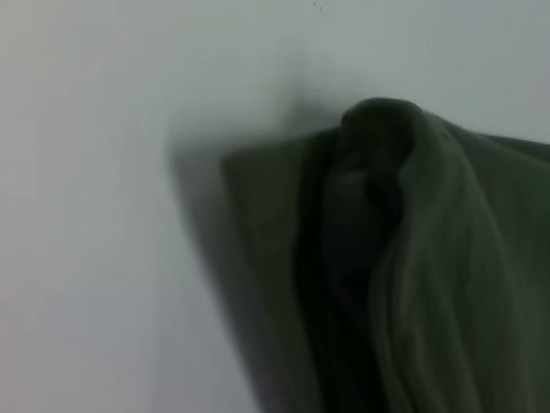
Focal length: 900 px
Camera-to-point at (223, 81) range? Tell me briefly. 20.5 cm or so.
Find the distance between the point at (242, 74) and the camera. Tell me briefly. Looks like 20.8 cm.
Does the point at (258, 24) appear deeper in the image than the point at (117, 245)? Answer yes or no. Yes.
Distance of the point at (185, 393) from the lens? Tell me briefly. Depth: 18.7 cm.
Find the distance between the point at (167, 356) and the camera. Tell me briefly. Somewhere near 18.6 cm.
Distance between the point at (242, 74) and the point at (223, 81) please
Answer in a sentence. The distance is about 0.6 cm.
